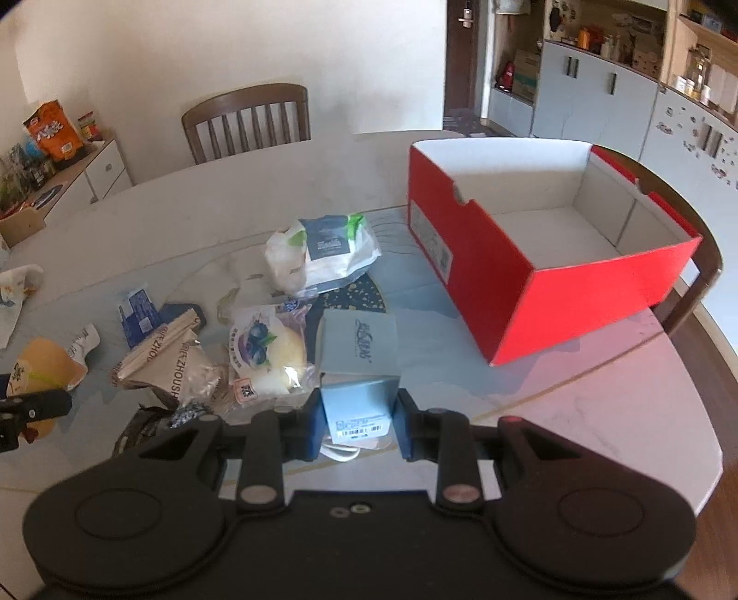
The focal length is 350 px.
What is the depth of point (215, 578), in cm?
3.5
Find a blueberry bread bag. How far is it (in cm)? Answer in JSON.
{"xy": [268, 351], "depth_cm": 24.7}
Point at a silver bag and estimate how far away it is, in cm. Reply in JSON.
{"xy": [171, 365], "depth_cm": 23.1}
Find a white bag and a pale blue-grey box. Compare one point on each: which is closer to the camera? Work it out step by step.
White bag: at (323, 254), depth ≈ 33.1 cm
Pale blue-grey box: at (360, 358), depth ≈ 12.0 cm
Compare the depths: 12.0 < 33.1
Answer: pale blue-grey box
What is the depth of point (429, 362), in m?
0.28
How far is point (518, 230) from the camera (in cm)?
40.1
